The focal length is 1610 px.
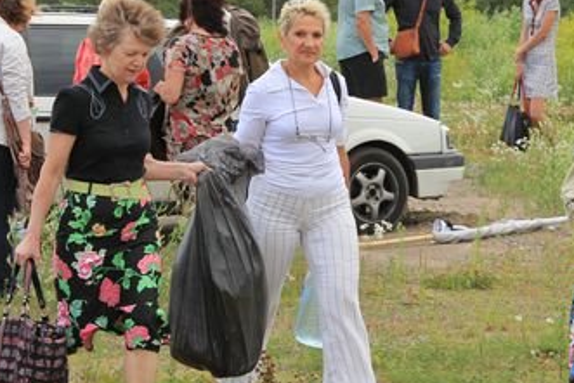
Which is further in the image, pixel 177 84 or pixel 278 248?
pixel 177 84

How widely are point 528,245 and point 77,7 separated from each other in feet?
12.2

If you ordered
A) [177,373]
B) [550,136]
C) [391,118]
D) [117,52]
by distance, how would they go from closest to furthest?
[117,52], [177,373], [391,118], [550,136]

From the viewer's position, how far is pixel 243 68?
903cm

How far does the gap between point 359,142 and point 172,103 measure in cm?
330

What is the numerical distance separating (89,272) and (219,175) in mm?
669

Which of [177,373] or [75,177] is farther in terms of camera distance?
[177,373]

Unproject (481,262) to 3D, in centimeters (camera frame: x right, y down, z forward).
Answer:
(133, 49, 1101)

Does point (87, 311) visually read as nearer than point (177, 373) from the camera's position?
Yes

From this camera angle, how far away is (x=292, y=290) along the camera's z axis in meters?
10.0

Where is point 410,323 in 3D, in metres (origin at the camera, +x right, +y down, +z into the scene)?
(0.71, 0.76, 9.27)

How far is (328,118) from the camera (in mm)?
6840

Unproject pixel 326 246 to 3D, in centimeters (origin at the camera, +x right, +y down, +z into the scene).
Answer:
(17, 24, 685)

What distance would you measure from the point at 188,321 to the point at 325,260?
683mm

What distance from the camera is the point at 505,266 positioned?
1094 cm

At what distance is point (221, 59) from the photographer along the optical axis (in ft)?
28.8

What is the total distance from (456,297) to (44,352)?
13.6ft

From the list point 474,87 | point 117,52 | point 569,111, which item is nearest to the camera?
point 117,52

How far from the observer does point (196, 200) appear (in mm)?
6621

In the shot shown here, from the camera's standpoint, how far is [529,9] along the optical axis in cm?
1543

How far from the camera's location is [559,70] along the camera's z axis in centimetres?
2262

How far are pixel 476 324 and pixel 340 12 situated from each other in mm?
5337

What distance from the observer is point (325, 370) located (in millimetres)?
6924
